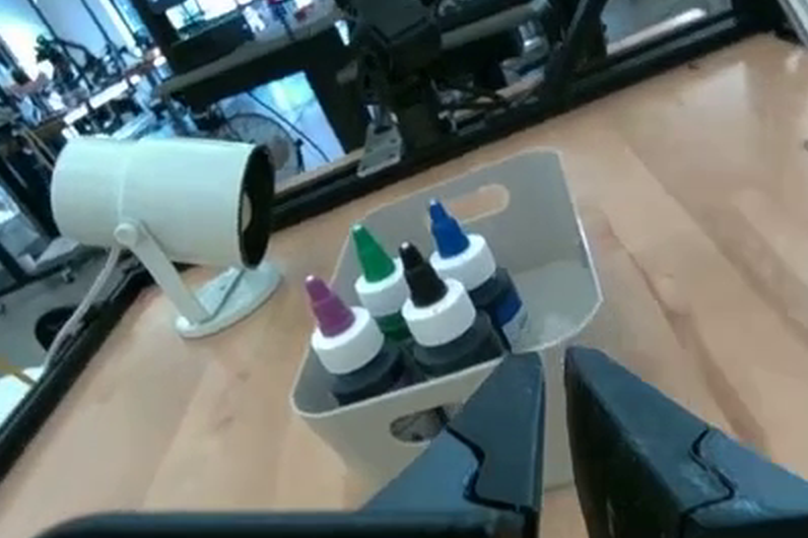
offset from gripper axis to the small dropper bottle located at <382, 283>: left 6 cm, down 6 cm
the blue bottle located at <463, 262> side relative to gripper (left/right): left
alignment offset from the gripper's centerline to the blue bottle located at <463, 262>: left 2 cm, down 5 cm
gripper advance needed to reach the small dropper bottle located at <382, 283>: 18 cm
